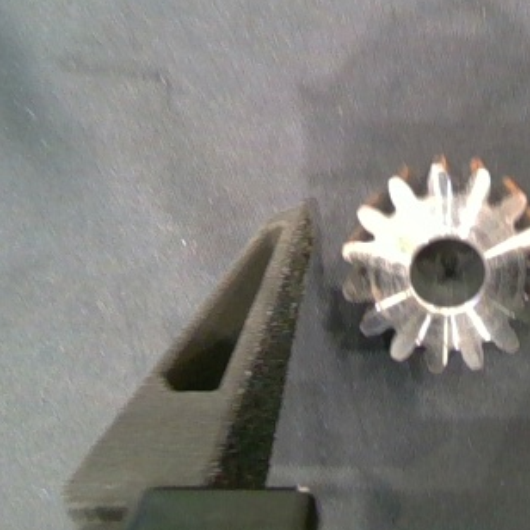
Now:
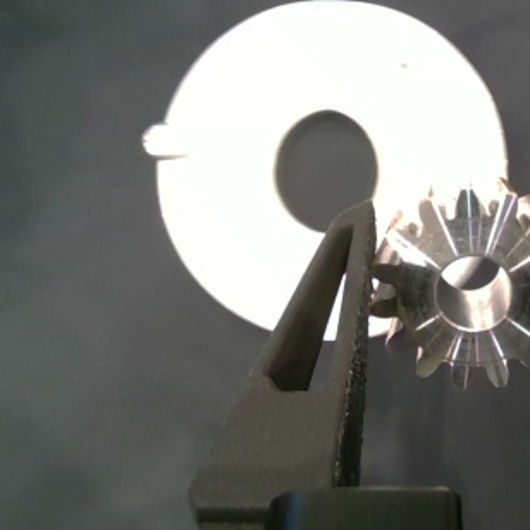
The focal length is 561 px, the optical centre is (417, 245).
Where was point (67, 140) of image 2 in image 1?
out of view
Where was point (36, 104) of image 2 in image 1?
out of view
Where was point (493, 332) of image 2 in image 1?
moved
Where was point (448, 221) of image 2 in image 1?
moved
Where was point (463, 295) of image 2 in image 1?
moved
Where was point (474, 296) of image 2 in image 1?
moved
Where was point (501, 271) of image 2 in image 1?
moved
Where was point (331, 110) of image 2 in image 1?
out of view
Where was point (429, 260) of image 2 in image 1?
moved
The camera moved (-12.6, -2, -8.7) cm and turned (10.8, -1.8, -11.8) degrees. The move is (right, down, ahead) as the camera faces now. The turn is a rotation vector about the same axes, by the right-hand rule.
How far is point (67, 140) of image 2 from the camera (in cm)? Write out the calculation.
Same point in image 1: out of view, so can't triangulate
Depth ≈ 24.9 cm
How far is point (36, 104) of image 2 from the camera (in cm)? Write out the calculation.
Same point in image 1: out of view, so can't triangulate
Depth ≈ 25.0 cm
